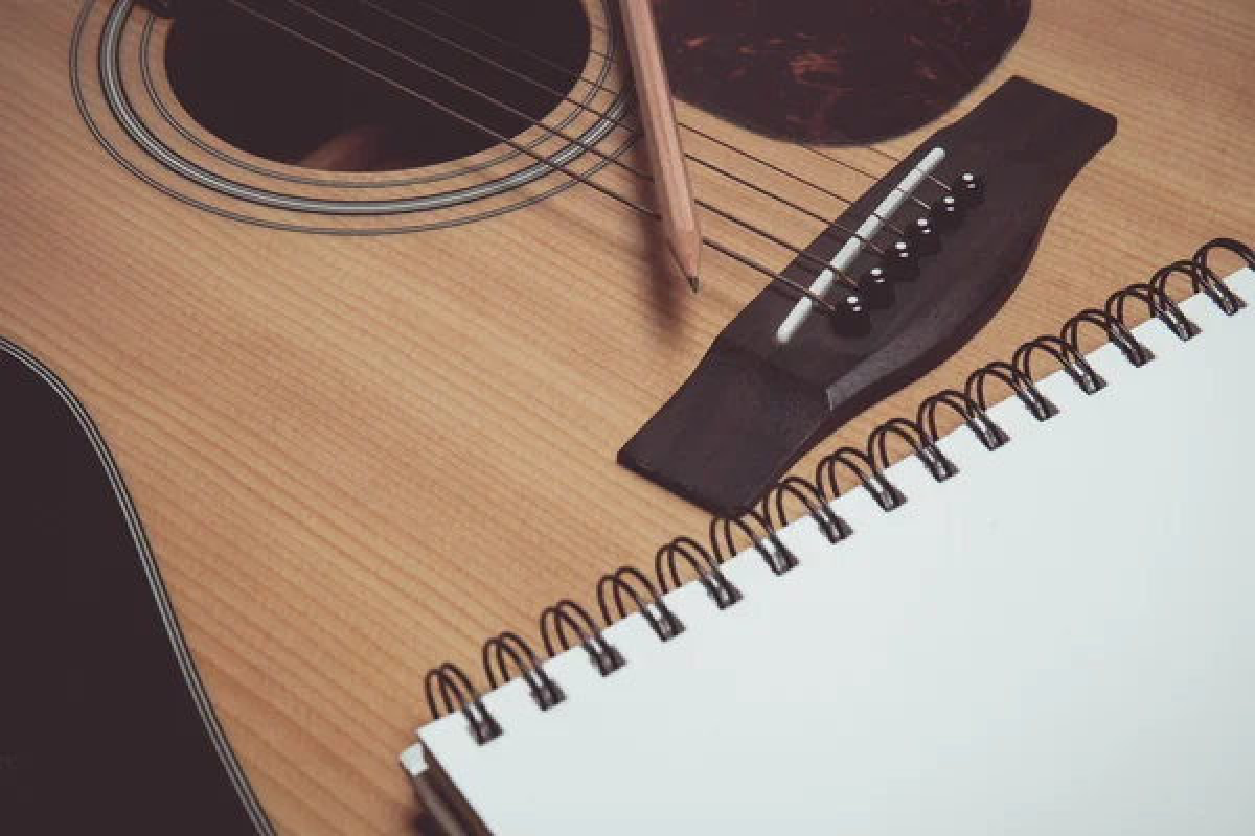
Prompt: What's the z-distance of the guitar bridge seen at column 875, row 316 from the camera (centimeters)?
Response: I'd say 48.4 cm.

